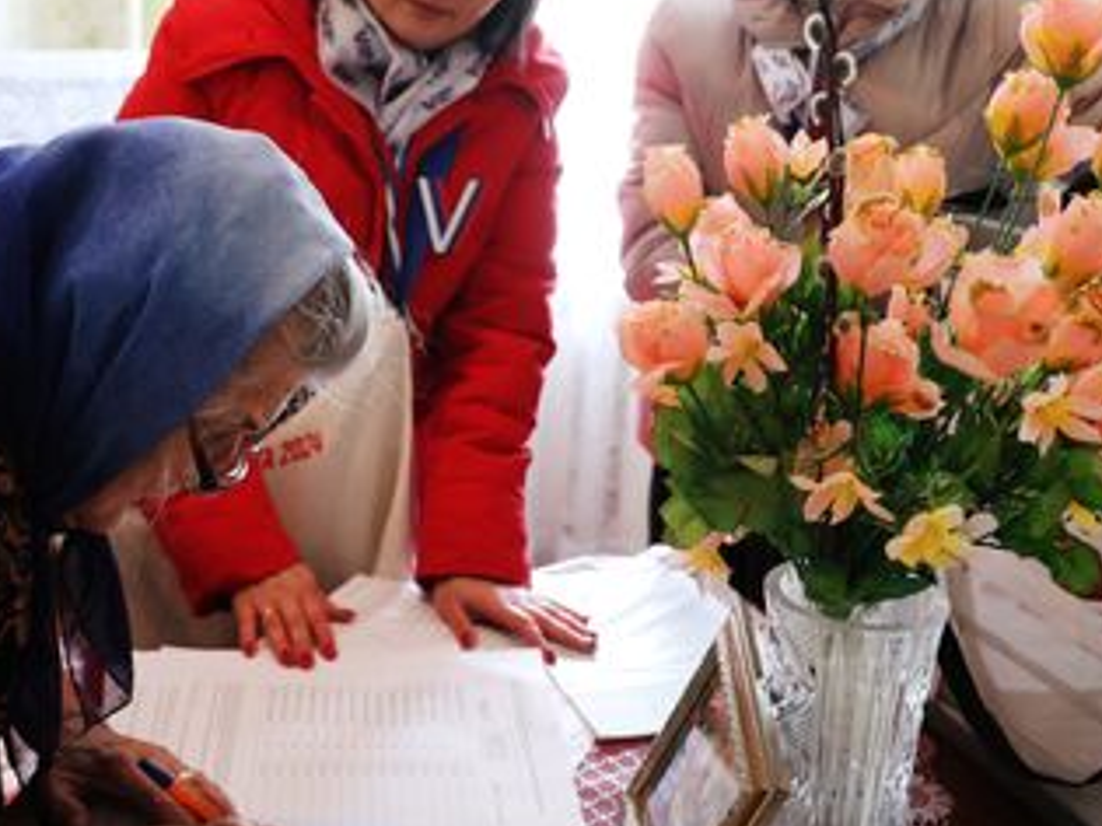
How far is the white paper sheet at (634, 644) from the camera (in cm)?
120.4
